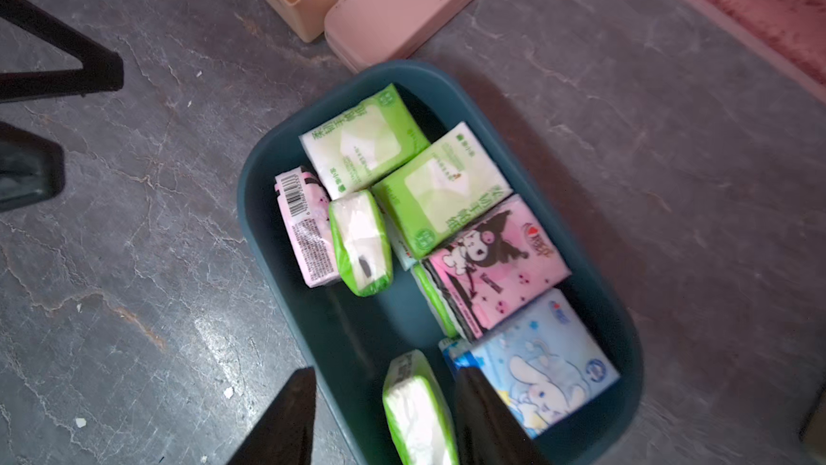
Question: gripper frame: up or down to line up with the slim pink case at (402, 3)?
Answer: up

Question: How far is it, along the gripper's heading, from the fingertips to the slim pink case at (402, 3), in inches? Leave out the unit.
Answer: 9.7

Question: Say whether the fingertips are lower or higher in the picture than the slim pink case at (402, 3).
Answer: lower

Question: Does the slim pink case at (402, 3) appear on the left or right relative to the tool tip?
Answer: right

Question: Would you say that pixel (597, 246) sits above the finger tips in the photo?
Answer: yes

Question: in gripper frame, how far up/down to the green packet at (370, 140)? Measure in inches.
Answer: up by 1.1

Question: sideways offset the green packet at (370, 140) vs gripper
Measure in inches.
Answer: left by 0.4

